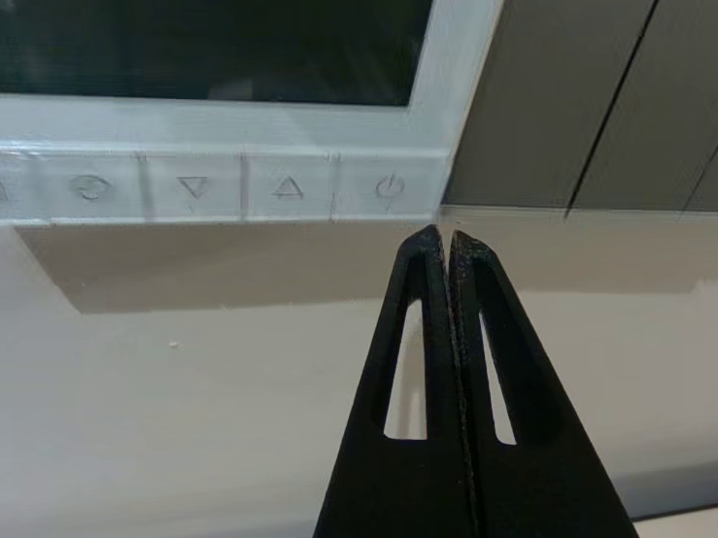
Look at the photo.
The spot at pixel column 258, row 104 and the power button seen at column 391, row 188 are 1.2 inches apart.
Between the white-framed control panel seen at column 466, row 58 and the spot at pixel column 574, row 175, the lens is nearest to the white-framed control panel seen at column 466, row 58.
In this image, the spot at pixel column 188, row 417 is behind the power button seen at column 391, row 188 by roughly 2.8 inches.
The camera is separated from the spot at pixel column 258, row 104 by 4.1 inches.
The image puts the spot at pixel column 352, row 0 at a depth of 3.7 inches.
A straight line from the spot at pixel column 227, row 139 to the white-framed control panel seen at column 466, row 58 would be 1.7 inches long.
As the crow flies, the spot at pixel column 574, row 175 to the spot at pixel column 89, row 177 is 3.6 inches.
